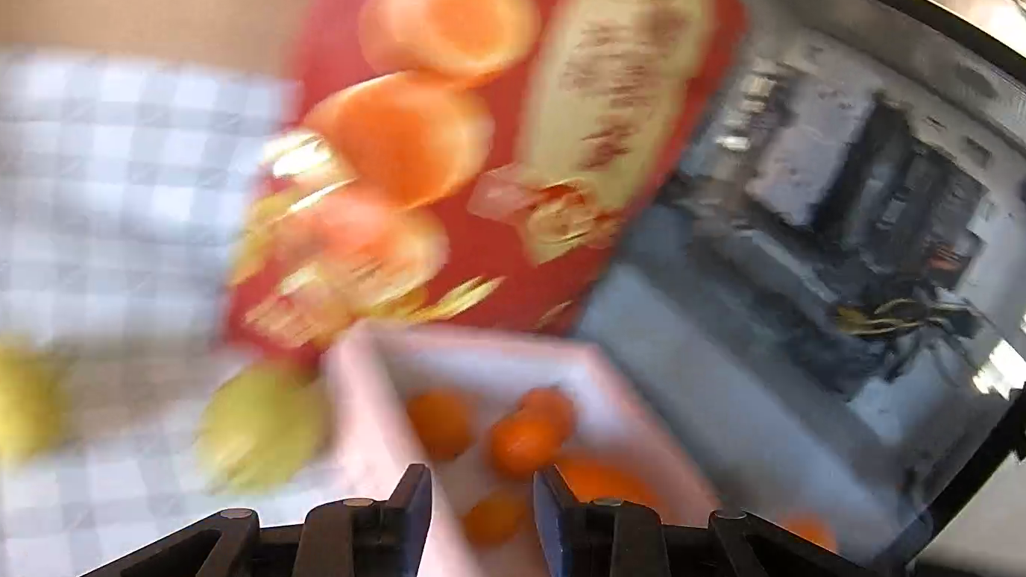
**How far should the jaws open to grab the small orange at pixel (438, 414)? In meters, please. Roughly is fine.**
around 0.04 m

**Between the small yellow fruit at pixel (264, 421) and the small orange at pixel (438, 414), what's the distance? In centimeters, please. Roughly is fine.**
around 11 cm

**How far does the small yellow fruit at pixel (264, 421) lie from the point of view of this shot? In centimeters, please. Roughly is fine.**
around 24 cm

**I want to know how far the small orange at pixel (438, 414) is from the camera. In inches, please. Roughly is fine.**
around 13 in

